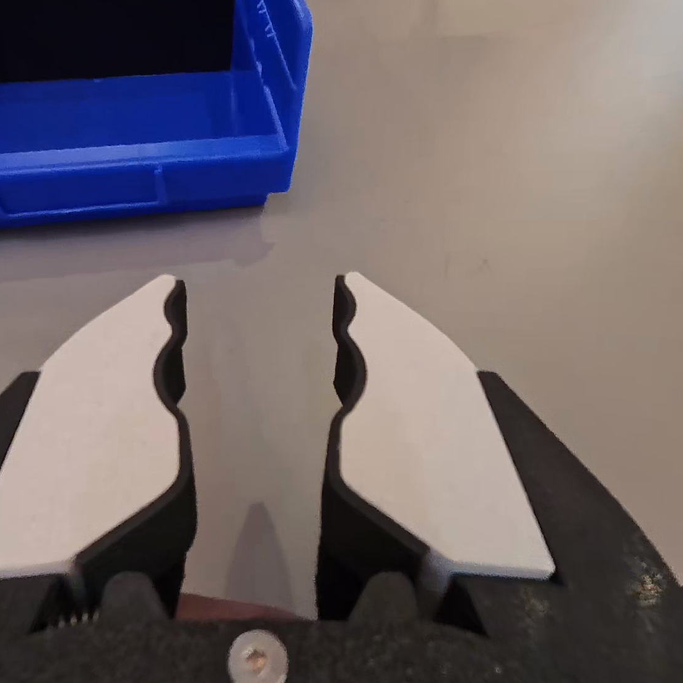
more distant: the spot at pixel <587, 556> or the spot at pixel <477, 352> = the spot at pixel <477, 352>
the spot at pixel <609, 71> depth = 0.41m
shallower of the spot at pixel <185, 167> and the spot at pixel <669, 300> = the spot at pixel <185, 167>
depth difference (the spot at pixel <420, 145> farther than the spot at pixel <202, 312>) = 0.09m
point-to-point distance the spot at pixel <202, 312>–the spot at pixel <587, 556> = 0.20m
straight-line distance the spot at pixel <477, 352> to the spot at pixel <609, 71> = 0.30m
